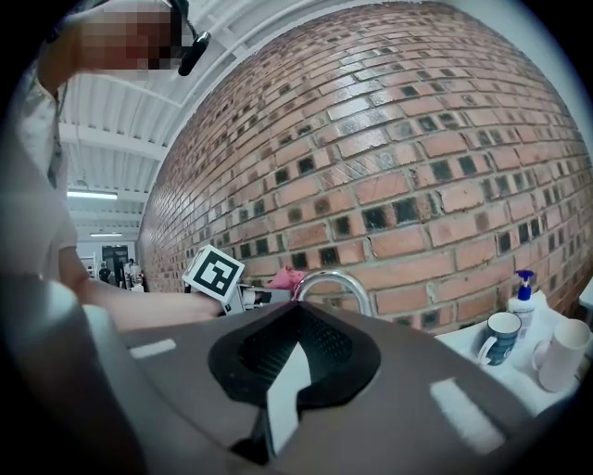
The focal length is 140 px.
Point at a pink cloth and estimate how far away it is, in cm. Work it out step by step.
Location: (287, 279)
Opposite edges: (277, 272), (295, 289)
Size in the image = sqrt((295 - 277)^2 + (289 - 272)^2) = 25 px
Actual size: about 4.8 cm
Distance from the camera = focal length * actual size / size in the image = 140 * 4.8 / 25 = 26.9 cm
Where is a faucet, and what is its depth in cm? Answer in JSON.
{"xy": [321, 276], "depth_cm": 23.8}
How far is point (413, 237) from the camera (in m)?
0.236
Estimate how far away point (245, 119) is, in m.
0.472
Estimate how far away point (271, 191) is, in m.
0.397
